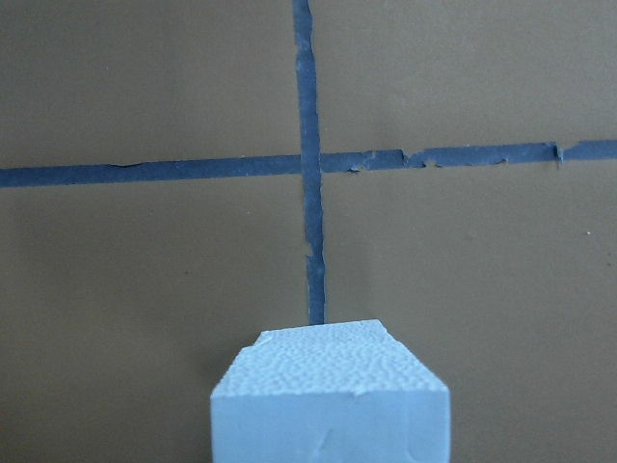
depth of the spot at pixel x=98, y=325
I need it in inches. 9.1 inches.
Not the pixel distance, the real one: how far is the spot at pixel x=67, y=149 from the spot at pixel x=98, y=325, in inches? 3.7 inches.
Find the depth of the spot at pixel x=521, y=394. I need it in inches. 9.0 inches.
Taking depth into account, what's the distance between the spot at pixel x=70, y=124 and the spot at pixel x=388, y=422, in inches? 8.3 inches.
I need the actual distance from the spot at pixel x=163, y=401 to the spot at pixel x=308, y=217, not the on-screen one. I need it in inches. 4.8 inches.
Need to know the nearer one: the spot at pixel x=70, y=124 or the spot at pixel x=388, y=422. The spot at pixel x=388, y=422.
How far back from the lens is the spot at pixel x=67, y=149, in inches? 9.2 inches.
